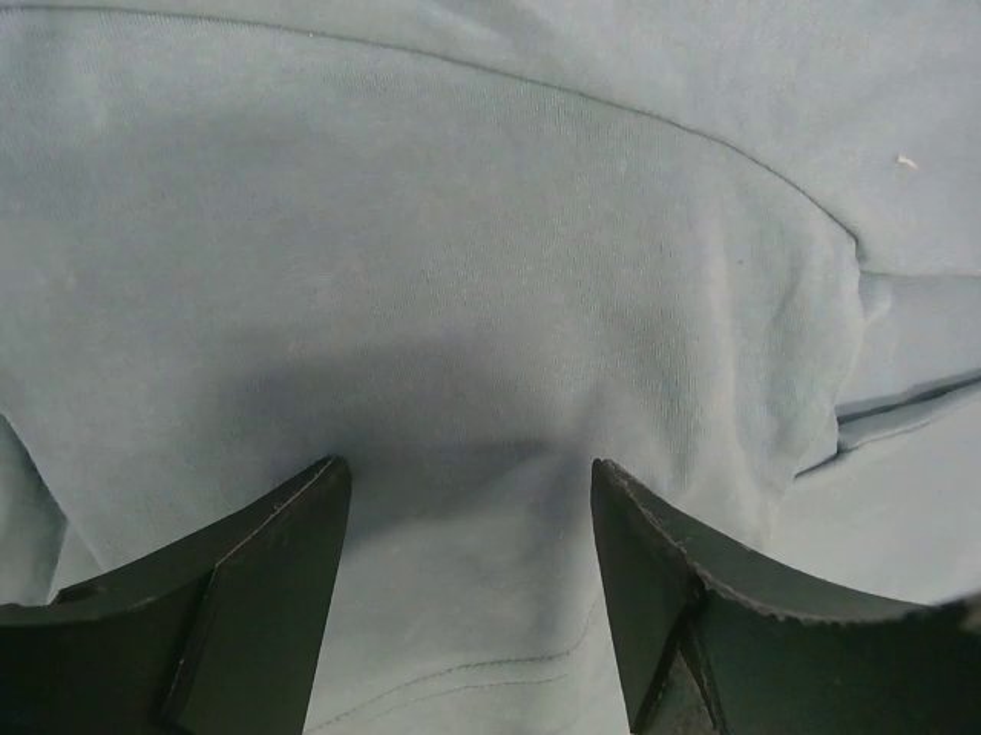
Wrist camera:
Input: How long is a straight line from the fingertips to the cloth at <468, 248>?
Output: approx. 55 millimeters
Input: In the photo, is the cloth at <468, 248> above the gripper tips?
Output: yes
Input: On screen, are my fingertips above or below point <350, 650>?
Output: above
